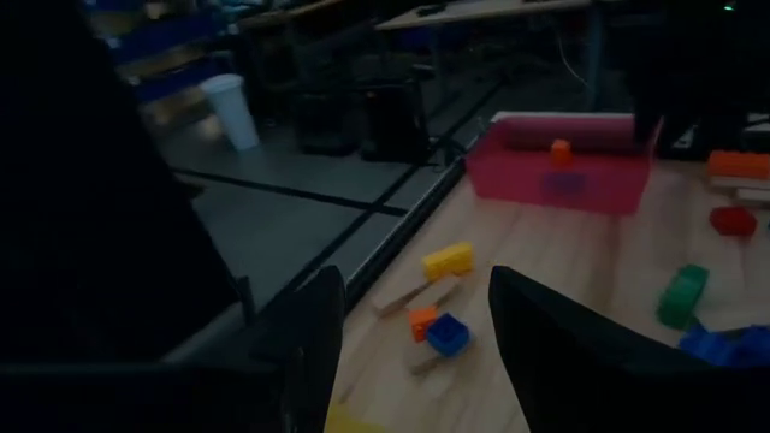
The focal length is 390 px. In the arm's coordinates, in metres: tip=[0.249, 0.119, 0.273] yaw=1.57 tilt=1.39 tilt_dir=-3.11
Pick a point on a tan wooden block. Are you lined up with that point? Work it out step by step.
Tan wooden block: pixel (442, 289)
Where the gripper would land if lowered straight down: below the picture
Gap right in the picture: about 0.009 m
Gap up in the picture: about 0.282 m
Picture right, in the arm's axes = (cos(yaw), sin(yaw)) = (cos(1.57), sin(1.57)) = (0.001, 1.000)
Picture up, in the arm's axes = (-sin(yaw), cos(yaw)) = (-1.000, 0.001)
Move = gap right * picture right + gap up * picture up = 0.009 * (0.001, 1.000) + 0.282 * (-1.000, 0.001) = (-0.282, 0.009) m
Goal = tip + move = (0.249, 0.119) + (-0.282, 0.009) = (-0.033, 0.128) m
Distance to move = sqrt((-0.282)^2 + 0.009^2) = 0.282 m
Lined up (within 0.02 m)? 0.282 >= 0.02, so no
